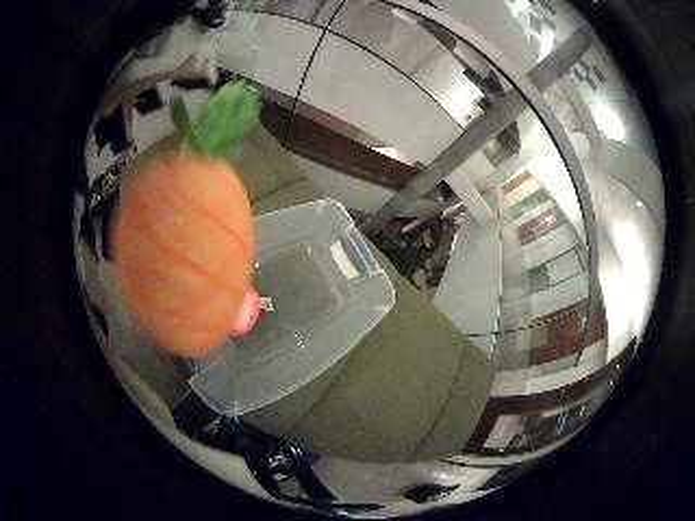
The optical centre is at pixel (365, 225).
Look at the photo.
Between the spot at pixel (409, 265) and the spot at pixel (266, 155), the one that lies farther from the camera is the spot at pixel (409, 265).
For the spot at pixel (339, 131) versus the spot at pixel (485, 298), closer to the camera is the spot at pixel (485, 298).
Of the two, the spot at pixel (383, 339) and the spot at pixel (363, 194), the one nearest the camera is the spot at pixel (383, 339).
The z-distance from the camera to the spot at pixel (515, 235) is three hundred nine centimetres.
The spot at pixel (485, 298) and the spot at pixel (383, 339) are two hundred ninety-five centimetres apart.
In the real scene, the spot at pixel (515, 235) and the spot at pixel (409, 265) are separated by three hundred fifty-five centimetres, point to point.
